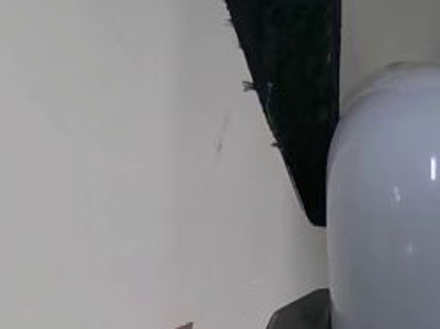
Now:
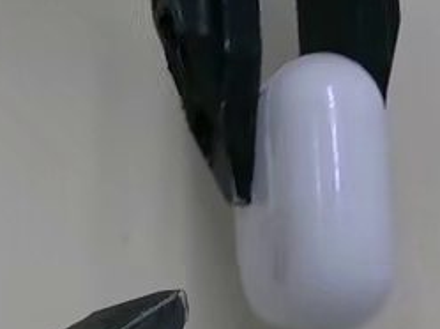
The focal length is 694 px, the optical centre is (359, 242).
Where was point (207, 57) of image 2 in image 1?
moved
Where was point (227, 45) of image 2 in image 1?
moved
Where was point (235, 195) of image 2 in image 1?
moved
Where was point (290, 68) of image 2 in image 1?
moved
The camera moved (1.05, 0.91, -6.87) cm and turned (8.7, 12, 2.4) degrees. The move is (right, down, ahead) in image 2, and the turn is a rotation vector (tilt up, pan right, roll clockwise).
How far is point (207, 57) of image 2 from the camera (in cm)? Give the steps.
In image 1: it moved, so can't triangulate
Estimated depth: about 12.0 cm
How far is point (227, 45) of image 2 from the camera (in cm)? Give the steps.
In image 1: it moved, so can't triangulate
Estimated depth: about 12.1 cm
